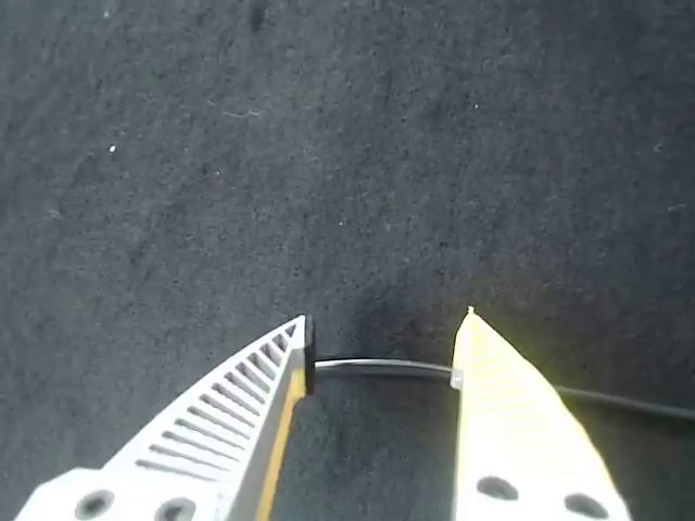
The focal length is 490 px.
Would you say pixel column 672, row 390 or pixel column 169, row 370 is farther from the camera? Pixel column 169, row 370 is further away.
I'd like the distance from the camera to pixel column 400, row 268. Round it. The depth is 14 cm.
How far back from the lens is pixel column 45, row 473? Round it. Approximately 16 cm.
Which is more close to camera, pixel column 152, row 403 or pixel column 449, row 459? I'd say pixel column 449, row 459.
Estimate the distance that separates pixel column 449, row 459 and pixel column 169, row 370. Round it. It's about 9 cm.
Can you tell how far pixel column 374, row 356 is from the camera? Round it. Somewhere near 14 cm.
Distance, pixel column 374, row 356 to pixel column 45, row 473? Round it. I'd say 12 cm.
